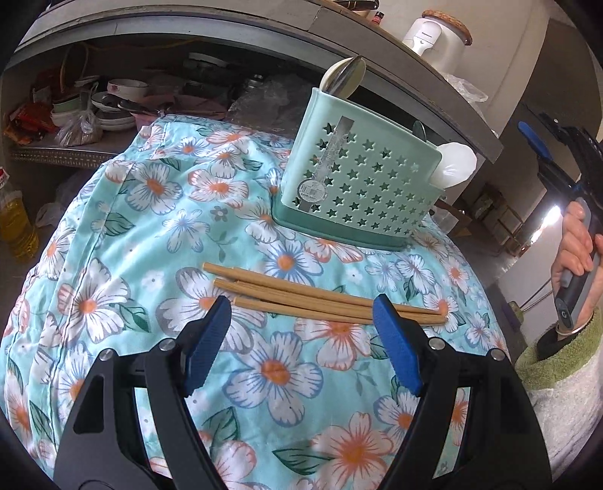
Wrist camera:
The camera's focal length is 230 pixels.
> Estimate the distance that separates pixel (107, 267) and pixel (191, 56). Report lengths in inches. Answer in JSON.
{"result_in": 29.4}
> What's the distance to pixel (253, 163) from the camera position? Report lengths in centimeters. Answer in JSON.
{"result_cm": 28.8}
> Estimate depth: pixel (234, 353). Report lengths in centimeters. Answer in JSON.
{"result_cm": 13.2}
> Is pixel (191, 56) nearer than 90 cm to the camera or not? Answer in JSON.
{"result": true}
